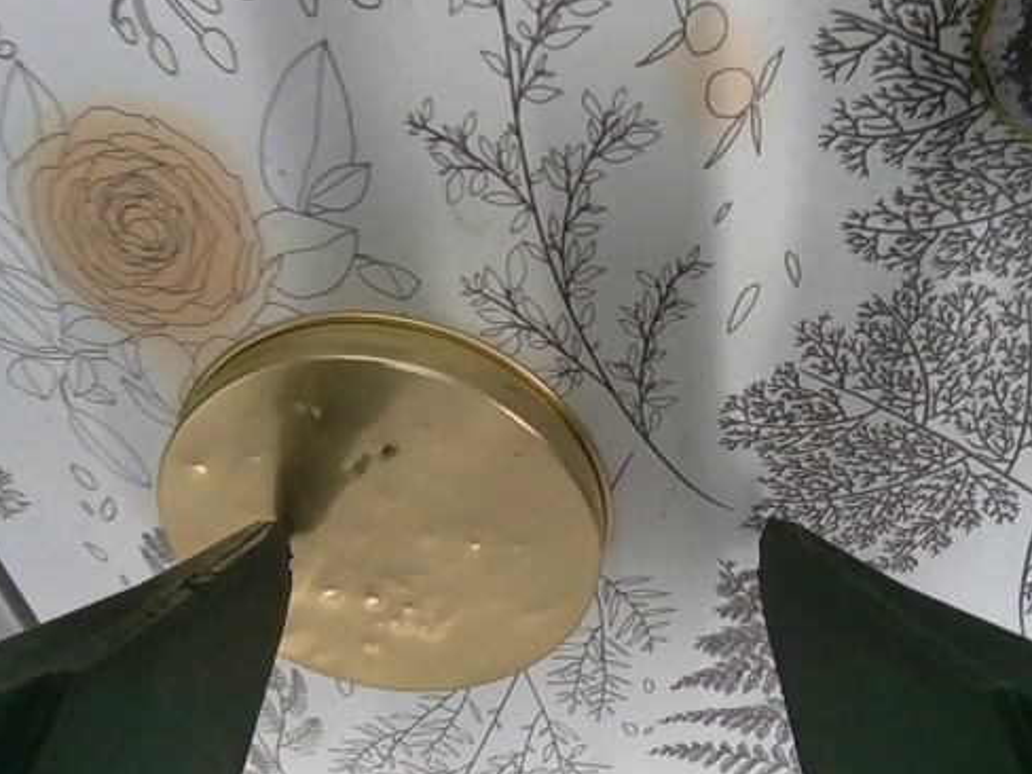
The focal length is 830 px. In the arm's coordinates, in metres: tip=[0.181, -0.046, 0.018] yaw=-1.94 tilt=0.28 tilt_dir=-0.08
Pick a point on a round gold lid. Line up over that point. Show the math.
Round gold lid: at (438, 487)
Where the gripper would land: (524, 537)
Error right in the image ≈ -0.015 m
Error up in the image ≈ 0.010 m
Image right, in the arm's axes = (cos(yaw), sin(yaw)) = (cos(-1.94), sin(-1.94)) = (-0.361, -0.933)
Image up, in the arm's axes = (-sin(yaw), cos(yaw)) = (0.933, -0.361)
Move = error right × image right + error up × image up = -0.015 × (-0.361, -0.933) + 0.010 × (0.933, -0.361) = (0.015, 0.010) m
New position = tip + move = (0.181, -0.046) + (0.015, 0.010) = (0.196, -0.036) m
Length of the move = √(0.015² + 0.010²) = 0.018 m
Lined up already (within 0.02 m)? 0.018 < 0.02, so yes
